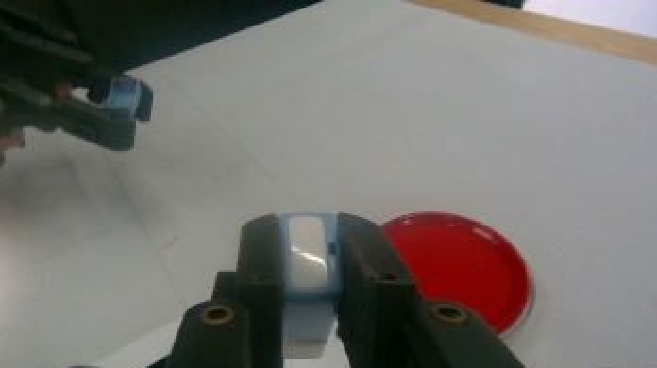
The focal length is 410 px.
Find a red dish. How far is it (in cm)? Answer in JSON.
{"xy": [465, 263], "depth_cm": 19.7}
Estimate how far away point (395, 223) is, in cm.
21.9
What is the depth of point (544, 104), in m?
0.30
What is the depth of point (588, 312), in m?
0.18
